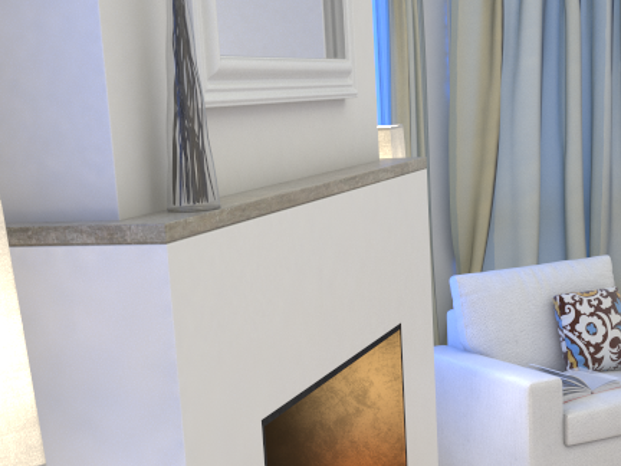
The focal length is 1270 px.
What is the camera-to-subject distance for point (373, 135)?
3.05 m

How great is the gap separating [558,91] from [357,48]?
2372 mm

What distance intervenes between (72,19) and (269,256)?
1.67 ft

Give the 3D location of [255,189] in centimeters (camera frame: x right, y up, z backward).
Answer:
(-10, 8, -233)

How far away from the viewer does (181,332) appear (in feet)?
5.89

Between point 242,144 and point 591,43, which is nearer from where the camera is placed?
point 242,144

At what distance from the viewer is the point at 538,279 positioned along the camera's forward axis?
4.20 meters

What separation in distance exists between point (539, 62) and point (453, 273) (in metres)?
0.88

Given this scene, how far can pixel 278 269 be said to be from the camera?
216 centimetres

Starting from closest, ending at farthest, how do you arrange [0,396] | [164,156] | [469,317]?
[0,396]
[164,156]
[469,317]

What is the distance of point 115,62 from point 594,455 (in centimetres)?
240

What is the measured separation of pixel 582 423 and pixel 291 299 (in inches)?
70.2

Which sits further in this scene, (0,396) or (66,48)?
(66,48)

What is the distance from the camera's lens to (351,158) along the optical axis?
2889 mm

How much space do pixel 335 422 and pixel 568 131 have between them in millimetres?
2505

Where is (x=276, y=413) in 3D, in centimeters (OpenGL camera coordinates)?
(-6, -30, -214)

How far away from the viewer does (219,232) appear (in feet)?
6.33

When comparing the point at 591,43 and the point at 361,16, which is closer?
the point at 361,16

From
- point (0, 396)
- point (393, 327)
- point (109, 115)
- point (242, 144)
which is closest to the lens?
point (0, 396)

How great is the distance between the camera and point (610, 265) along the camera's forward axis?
4.37m

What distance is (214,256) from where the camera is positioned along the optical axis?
191cm

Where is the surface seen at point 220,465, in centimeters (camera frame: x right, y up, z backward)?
(-14, -35, -191)

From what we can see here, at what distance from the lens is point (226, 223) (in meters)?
1.96
